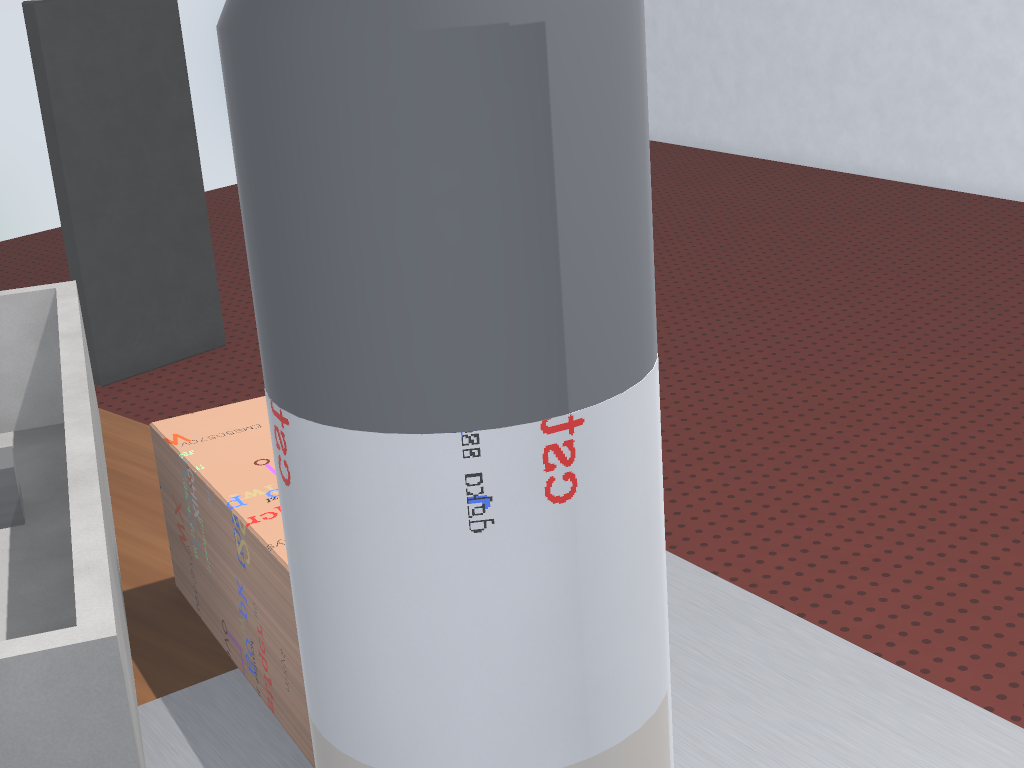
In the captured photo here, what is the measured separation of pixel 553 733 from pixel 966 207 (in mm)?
4321

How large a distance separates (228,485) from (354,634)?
7.48 inches

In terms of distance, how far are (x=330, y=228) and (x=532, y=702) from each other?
0.109 metres

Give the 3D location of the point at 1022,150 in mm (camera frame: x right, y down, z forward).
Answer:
(1525, -698, 4339)

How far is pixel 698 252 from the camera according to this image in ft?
13.428

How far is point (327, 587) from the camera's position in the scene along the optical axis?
311 mm

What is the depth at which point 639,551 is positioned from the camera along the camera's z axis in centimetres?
31.5

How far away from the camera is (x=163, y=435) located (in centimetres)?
53.8

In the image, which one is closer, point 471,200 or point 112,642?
point 471,200

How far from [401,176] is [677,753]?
243 millimetres

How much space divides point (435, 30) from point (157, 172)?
3.207 metres

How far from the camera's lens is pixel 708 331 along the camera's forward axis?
3409 mm

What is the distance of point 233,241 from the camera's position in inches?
181.96

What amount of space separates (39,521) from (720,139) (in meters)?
4.989

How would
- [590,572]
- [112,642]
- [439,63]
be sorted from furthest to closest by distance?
[112,642] → [590,572] → [439,63]

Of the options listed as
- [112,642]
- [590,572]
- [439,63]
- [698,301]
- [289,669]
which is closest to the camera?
[439,63]

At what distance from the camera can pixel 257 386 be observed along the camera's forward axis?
3263mm

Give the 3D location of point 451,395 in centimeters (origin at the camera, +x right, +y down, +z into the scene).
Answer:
(-1.2, 0.2, 28.3)

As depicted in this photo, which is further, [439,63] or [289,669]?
[289,669]

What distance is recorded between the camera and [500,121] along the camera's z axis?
267 mm

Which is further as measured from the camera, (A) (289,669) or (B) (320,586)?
(A) (289,669)

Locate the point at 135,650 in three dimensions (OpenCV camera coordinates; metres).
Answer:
(-0.138, 0.098, 0.533)

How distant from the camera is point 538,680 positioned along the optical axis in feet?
1.004
